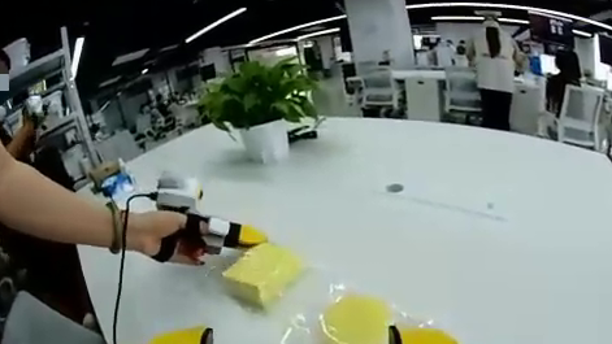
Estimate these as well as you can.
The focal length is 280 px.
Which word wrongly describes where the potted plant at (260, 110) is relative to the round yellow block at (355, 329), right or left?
right
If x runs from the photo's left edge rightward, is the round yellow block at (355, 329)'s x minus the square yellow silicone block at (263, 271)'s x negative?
no
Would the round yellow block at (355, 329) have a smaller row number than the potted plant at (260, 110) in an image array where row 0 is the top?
no
